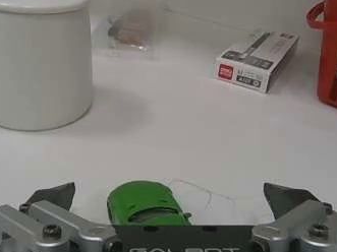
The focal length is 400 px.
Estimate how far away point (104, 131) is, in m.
0.31
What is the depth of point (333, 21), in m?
0.34
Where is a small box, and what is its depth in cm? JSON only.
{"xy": [256, 60], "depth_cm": 41.1}
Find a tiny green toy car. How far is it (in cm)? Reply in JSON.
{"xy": [147, 203], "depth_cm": 21.4}
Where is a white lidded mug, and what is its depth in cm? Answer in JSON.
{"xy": [33, 51], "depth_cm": 27.2}
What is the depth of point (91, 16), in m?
0.57
